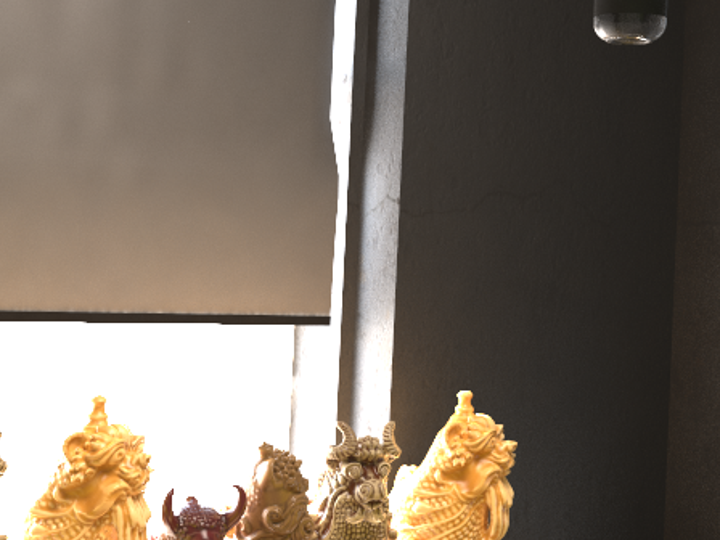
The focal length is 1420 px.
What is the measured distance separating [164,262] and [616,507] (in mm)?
1729

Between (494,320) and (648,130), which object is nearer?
(494,320)

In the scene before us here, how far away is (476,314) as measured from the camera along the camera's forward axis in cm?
442

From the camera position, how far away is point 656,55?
476cm

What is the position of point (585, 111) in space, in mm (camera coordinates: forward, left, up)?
(4612, -718, 509)

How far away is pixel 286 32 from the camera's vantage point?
14.0 feet

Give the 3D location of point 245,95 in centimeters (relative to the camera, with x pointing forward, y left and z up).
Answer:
(419, 34, 52)

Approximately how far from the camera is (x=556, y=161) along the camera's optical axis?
456 centimetres

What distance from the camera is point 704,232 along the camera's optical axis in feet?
15.6

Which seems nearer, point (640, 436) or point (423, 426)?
point (423, 426)

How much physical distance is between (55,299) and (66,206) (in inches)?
10.3

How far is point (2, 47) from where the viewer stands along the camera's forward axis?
3779 millimetres

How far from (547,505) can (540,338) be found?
0.53m

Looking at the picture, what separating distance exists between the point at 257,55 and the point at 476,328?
3.51 feet

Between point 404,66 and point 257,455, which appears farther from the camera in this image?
point 404,66

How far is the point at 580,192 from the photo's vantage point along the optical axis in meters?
4.62

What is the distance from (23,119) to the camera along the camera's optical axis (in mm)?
3820

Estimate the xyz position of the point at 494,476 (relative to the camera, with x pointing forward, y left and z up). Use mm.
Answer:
(3843, -348, -540)

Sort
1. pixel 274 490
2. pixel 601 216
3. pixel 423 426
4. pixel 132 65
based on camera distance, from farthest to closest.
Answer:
pixel 601 216 → pixel 423 426 → pixel 132 65 → pixel 274 490

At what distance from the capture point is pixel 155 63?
13.2 feet

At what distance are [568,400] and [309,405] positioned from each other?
32.3 inches

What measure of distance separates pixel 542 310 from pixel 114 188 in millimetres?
1433

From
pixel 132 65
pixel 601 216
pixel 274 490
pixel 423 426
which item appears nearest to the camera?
pixel 274 490
